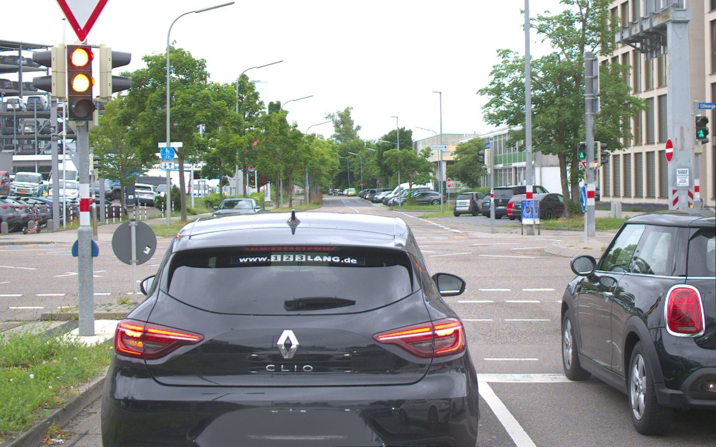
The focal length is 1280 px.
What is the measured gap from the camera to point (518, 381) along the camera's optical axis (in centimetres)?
1068

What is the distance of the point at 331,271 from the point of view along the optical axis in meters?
5.73

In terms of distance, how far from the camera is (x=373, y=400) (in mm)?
5276

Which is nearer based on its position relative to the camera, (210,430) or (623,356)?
(210,430)

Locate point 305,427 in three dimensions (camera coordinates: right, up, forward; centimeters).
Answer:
(-21, -87, 540)

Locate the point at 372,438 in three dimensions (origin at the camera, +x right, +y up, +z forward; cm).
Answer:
(7, -92, 537)

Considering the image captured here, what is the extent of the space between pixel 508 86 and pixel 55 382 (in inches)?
1951

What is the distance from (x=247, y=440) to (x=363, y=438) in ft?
1.60

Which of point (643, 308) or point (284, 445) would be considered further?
point (643, 308)

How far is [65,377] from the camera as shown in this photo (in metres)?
9.47

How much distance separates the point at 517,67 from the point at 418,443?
52517 millimetres

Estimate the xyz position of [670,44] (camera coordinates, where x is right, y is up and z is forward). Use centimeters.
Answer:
(847, 468, 3439)

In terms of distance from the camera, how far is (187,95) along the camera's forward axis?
5494 cm

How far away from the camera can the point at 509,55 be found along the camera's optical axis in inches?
2329

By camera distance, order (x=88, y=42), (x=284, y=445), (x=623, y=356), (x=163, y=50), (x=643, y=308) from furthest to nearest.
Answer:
(x=163, y=50)
(x=88, y=42)
(x=623, y=356)
(x=643, y=308)
(x=284, y=445)

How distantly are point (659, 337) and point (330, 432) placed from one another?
10.4ft

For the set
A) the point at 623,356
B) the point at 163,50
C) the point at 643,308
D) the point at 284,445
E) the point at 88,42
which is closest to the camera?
the point at 284,445

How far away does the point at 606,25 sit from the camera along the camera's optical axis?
57.1 metres

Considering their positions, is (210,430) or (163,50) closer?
(210,430)

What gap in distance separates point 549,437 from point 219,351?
341cm

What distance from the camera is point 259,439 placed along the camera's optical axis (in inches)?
211

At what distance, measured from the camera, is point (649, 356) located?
8021 millimetres

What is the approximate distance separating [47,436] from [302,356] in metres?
2.98
